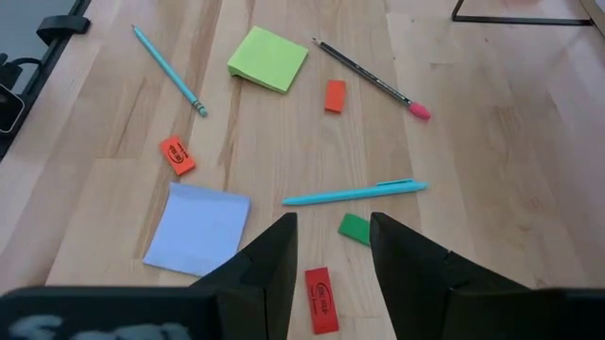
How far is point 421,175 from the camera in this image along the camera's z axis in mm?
314

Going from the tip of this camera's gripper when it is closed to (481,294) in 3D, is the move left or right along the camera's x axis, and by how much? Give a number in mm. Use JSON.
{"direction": "right", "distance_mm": 19}

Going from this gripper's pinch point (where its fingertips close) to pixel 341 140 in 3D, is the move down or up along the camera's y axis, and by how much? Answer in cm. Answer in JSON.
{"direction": "up", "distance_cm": 5.2}

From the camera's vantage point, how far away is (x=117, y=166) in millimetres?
309

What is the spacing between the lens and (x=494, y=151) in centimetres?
32.9

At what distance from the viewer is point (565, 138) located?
0.339 metres

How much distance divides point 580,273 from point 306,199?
0.255m

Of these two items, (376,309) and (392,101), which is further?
(392,101)

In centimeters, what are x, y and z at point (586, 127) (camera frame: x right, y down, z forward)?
(32.5, -5.0, 34.7)

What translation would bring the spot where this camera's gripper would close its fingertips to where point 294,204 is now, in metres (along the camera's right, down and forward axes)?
(-0.019, 0.013, 0.184)

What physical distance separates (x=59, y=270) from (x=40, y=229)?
0.048 metres

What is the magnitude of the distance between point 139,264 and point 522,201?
0.368m

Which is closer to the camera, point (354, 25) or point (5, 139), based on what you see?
point (5, 139)

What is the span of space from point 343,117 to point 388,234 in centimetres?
27.0

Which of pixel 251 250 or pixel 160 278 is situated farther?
pixel 160 278

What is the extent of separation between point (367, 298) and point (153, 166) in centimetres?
24.1

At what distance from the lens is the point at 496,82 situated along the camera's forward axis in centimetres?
37.6

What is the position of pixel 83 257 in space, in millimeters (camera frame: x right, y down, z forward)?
(-194, 76, 267)

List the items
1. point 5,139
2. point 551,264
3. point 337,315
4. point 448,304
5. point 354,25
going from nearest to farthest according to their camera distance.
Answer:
point 448,304
point 337,315
point 551,264
point 5,139
point 354,25

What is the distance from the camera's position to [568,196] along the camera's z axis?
307 mm

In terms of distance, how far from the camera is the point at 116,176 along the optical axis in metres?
0.304

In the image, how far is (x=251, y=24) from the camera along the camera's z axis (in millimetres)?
413

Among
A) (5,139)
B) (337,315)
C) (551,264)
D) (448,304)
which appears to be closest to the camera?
(448,304)

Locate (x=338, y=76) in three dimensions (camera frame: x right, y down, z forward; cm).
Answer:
(4.4, -11.6, 37.3)

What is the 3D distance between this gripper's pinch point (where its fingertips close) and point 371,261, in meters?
0.182

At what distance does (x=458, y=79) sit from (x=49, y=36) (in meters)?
0.527

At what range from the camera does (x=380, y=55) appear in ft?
1.284
